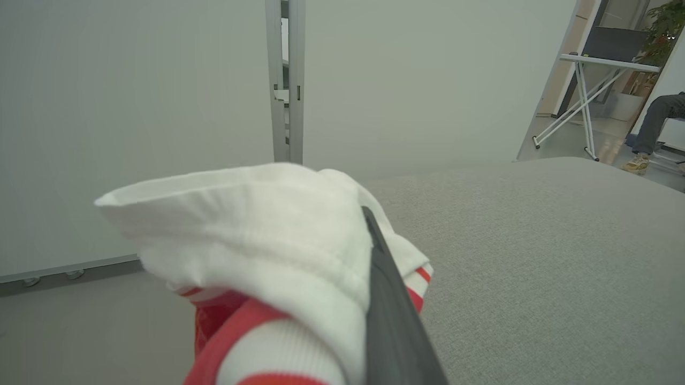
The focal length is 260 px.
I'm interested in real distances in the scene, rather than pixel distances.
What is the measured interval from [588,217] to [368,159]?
0.559 m

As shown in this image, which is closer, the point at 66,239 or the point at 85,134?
the point at 85,134

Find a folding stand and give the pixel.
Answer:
(586,98)

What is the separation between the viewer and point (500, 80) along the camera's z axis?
86.7 centimetres

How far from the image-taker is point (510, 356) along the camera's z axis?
227 mm

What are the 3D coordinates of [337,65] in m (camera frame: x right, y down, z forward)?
(-0.017, -0.378, 0.663)

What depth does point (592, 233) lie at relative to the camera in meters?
0.389

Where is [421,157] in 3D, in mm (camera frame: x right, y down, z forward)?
(273, -195, 913)

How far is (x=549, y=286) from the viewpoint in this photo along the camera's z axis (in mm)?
295

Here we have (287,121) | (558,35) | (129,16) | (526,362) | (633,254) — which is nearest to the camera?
(526,362)

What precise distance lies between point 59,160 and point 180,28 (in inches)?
15.46

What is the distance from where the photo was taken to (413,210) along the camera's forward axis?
1.396ft

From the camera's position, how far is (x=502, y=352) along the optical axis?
0.759 ft

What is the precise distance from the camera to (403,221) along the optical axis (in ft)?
1.309

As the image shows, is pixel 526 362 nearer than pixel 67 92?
Yes

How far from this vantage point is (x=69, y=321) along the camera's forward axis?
1.955 feet

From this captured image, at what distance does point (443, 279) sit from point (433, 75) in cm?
69.2

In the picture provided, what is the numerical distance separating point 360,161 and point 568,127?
2971 millimetres
